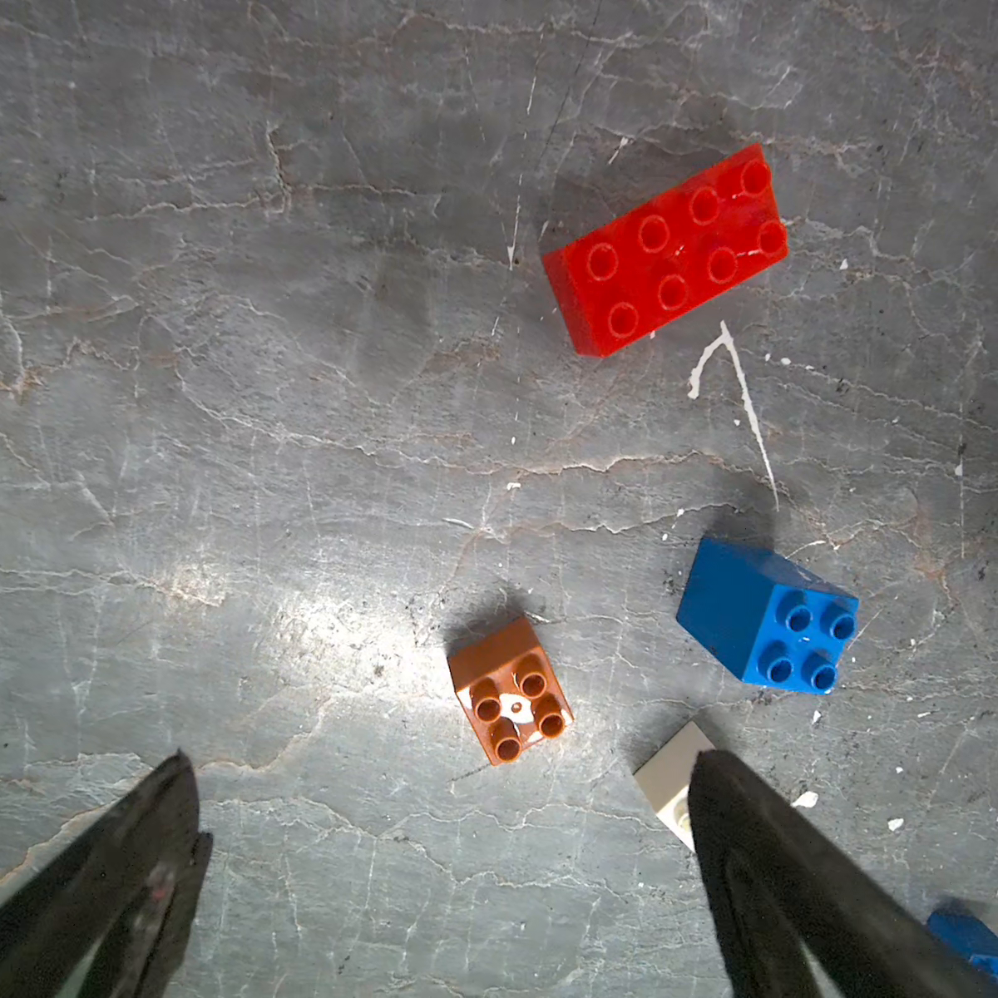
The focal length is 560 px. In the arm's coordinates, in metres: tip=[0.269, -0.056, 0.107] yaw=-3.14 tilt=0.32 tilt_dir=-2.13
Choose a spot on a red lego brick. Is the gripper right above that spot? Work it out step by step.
Red lego brick: pixel (665, 258)
Spot straight below the gripper: (402, 580)
Error right in the image ≈ 0.075 m
Error up in the image ≈ 0.095 m
Image right, in the arm's axes = (cos(yaw), sin(yaw)) = (cos(-3.14), sin(-3.14)) = (-1.000, -0.002)
Image up, in the arm's axes = (-sin(yaw), cos(yaw)) = (0.002, -1.000)
Move = error right × image right + error up × image up = 0.075 × (-1.000, -0.002) + 0.095 × (0.002, -1.000) = (-0.075, -0.095) m
New position = tip + move = (0.269, -0.056) + (-0.075, -0.095) = (0.194, -0.151) m
Length of the move = √((-0.075)² + (-0.095)²) = 0.121 m
Lined up (within 0.02 m)? 0.121 ≥ 0.02, so no
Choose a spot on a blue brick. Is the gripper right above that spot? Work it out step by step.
Blue brick: pixel (765, 615)
Spot straight below the gripper: (402, 580)
Error right in the image ≈ 0.105 m
Error up in the image ≈ -0.002 m
Image right, in the arm's axes = (cos(yaw), sin(yaw)) = (cos(-3.14), sin(-3.14)) = (-1.000, -0.002)
Image up, in the arm's axes = (-sin(yaw), cos(yaw)) = (0.002, -1.000)
Move = error right × image right + error up × image up = 0.105 × (-1.000, -0.002) + (-0.002) × (0.002, -1.000) = (-0.105, 0.002) m
New position = tip + move = (0.269, -0.056) + (-0.105, 0.002) = (0.164, -0.054) m
Length of the move = √((-0.105)² + 0.002²) = 0.105 m
Lined up (within 0.02 m)? 0.105 ≥ 0.02, so no
